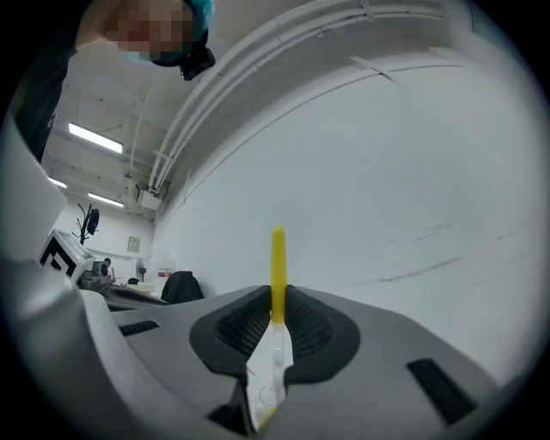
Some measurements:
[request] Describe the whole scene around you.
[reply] Your gripper is holding a slim yellow and white object in a room with pale walls, pipes near the ceiling and bright strip lights. A person in a blue head covering leans in at the upper left, with their face blurred out. Further back on the left are a coat stand, a dark chair-like shape and some cluttered furniture.
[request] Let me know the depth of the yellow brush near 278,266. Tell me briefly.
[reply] 0.10 metres.
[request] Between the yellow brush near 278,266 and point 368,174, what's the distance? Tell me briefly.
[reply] 0.53 metres
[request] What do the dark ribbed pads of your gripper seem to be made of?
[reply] Rubber or soft plastic
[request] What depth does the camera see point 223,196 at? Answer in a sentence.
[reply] The depth is 0.99 metres.
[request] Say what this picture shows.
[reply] A gripper with dark ribbed pads holds an upright tool with a yellow end and a whitish lower part, in front of a pale wall.
